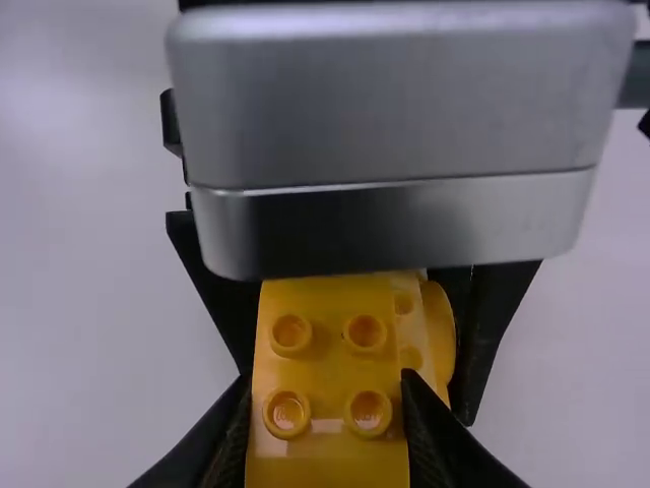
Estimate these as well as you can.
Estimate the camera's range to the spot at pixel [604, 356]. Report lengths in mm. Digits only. 149
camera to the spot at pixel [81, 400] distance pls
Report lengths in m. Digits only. 0.138
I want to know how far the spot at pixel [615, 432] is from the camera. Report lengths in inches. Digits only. 5.3
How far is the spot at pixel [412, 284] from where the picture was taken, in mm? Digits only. 111
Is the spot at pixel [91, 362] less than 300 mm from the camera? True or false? True
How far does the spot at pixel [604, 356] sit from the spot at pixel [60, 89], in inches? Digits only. 12.0
